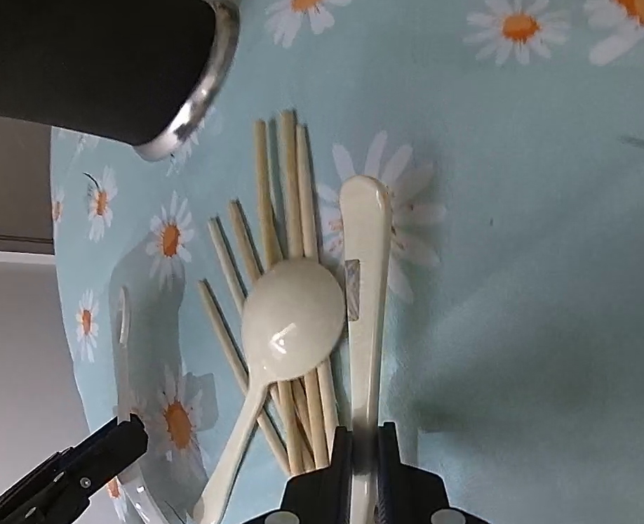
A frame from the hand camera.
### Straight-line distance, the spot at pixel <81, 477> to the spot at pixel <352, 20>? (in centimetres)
around 23.8cm

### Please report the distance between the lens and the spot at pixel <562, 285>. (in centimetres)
around 10.8cm

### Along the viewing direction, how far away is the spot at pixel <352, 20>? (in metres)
around 0.172m

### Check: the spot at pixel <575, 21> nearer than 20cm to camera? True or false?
true

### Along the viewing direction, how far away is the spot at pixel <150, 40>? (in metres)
around 0.197m

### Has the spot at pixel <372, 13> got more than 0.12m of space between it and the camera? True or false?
true

